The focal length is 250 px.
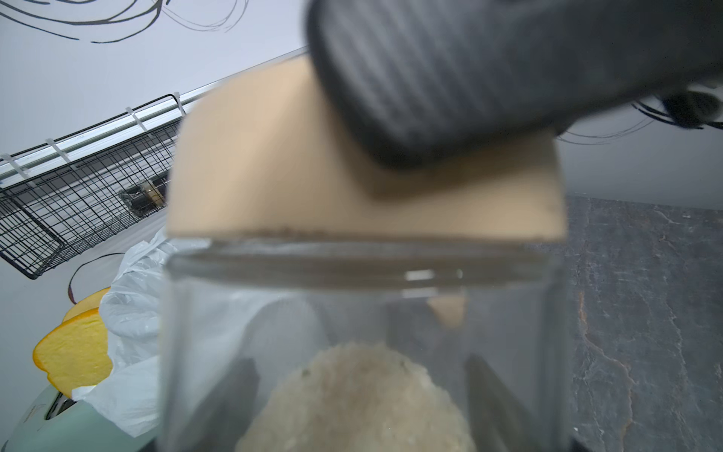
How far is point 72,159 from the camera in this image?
1.273 feet

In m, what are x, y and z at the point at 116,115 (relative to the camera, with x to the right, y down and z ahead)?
(-0.419, -0.183, 0.434)

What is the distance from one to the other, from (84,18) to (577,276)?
2.809 feet

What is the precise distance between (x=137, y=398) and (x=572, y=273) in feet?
1.770

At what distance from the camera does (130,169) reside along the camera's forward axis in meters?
0.441

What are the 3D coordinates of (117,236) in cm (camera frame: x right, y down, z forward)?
(-45.4, 1.3, 47.2)

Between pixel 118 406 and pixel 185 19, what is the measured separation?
1.913 ft

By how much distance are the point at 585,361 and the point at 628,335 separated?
2.49 inches

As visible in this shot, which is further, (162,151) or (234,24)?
(234,24)

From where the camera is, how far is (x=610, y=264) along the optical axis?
1.270 feet

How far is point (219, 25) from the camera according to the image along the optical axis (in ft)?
1.633

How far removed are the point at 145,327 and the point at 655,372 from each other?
0.493 meters

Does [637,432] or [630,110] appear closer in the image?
[637,432]

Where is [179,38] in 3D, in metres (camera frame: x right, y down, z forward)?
(-0.332, -0.331, 0.466)

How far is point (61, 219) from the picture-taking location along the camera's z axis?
0.398 m

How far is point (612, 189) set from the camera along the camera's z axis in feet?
1.684

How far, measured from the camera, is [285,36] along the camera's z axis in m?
0.576

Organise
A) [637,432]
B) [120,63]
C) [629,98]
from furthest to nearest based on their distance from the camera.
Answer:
[120,63]
[637,432]
[629,98]

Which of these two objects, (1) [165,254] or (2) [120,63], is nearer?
(1) [165,254]

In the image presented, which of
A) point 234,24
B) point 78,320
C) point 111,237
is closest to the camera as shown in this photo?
point 78,320

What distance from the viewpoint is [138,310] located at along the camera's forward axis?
218 millimetres

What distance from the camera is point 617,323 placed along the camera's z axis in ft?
1.067

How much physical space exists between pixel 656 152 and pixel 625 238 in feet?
0.566
